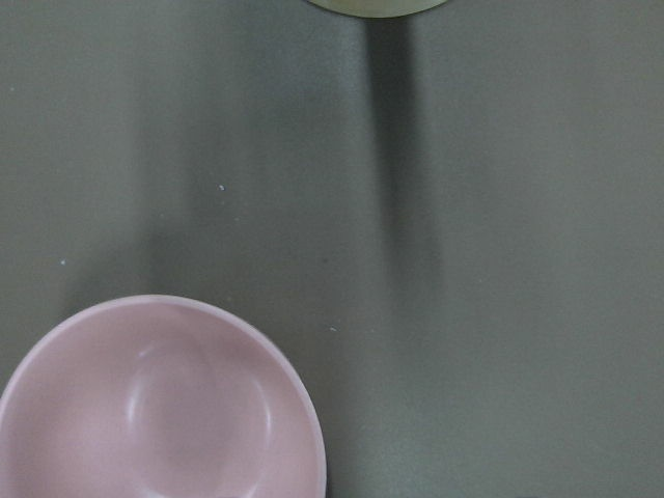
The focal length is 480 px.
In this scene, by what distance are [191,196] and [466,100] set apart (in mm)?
148

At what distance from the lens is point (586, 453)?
0.777 feet

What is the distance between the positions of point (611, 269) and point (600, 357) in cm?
4.4

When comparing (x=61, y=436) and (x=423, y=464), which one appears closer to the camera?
(x=61, y=436)

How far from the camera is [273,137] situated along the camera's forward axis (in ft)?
0.806

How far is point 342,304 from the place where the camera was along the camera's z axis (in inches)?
9.56

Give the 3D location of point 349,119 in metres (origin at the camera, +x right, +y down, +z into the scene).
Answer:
(0.008, -0.065, 0.244)

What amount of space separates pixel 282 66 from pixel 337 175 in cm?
6.3

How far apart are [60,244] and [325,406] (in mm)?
160

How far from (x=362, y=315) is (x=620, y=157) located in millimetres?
151

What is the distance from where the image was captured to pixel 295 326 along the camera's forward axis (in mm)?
244

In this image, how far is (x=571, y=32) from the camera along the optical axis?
0.241m

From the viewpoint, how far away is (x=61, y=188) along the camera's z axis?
9.82 inches

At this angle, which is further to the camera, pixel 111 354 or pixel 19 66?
pixel 19 66

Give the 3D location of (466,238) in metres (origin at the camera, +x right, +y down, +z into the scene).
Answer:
(0.067, -0.005, 0.241)

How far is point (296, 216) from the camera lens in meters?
0.244

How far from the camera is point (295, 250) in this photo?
9.61 inches

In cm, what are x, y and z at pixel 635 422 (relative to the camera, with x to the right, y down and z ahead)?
(14.9, 8.7, 23.6)

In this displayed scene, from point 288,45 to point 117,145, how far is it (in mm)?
103

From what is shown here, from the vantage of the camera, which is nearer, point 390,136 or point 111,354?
point 111,354

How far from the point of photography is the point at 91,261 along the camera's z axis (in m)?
0.248
